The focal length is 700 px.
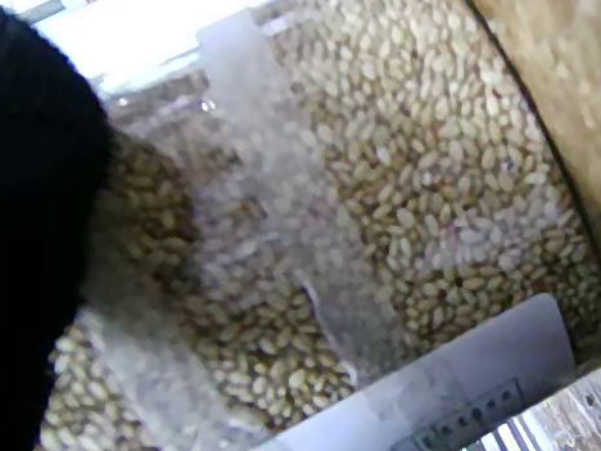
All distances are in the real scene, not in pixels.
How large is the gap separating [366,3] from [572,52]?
3.6cm

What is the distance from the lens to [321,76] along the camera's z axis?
0.091m

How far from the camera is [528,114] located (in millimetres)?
84

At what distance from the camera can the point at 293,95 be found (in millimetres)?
91

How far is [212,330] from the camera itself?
0.280 ft

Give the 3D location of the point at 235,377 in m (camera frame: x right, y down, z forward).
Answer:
(-0.007, 0.018, 0.085)

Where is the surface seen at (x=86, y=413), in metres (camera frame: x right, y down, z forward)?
(-0.023, 0.021, 0.086)

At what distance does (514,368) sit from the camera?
0.089 m

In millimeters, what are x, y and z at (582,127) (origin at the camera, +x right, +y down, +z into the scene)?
(30, -11, 72)

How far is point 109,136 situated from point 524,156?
1.86 inches

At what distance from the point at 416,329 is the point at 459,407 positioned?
1.4cm

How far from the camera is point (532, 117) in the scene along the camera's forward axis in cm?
8.4

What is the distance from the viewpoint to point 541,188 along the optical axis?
0.083 m

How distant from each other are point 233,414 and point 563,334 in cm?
4.3

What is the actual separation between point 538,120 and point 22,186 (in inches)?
2.22

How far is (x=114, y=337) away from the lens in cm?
8.5

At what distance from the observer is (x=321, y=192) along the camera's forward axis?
0.283ft

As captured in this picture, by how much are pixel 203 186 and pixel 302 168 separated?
12 millimetres
